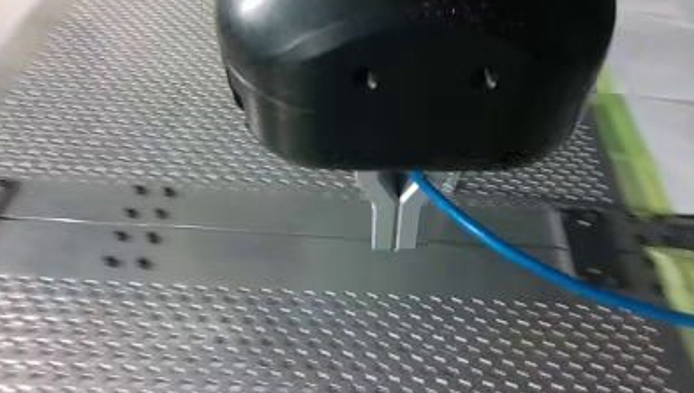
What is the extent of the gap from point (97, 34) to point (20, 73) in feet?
0.381

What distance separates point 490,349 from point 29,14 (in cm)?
76.8

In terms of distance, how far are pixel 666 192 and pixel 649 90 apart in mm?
195

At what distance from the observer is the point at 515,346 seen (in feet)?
1.550

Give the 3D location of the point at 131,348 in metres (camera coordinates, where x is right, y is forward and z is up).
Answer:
(-0.182, 0.455, -0.128)

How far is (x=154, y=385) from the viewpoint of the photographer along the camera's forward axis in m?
0.435

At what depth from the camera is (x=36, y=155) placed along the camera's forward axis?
0.597m

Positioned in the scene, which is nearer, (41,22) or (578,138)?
(578,138)

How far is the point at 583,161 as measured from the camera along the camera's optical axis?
633 mm

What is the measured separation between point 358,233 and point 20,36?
56.0cm

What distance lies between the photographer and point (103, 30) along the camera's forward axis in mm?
763

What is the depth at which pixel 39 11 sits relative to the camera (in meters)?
0.786

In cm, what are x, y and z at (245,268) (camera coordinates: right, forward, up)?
(-9.7, 51.2, -6.9)

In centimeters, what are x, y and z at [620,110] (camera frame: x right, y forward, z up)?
(35.7, 69.7, 11.2)

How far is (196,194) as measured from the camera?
1.873 ft

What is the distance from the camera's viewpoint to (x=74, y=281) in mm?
495

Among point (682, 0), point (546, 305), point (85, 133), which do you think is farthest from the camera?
point (682, 0)

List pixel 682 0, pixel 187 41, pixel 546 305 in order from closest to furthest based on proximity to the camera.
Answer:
pixel 546 305, pixel 187 41, pixel 682 0

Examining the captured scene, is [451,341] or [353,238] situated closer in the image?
[451,341]

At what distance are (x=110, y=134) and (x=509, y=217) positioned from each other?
1.509ft

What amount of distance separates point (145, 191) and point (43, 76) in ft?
0.835

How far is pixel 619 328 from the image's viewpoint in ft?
1.604

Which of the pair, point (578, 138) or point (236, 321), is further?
point (578, 138)
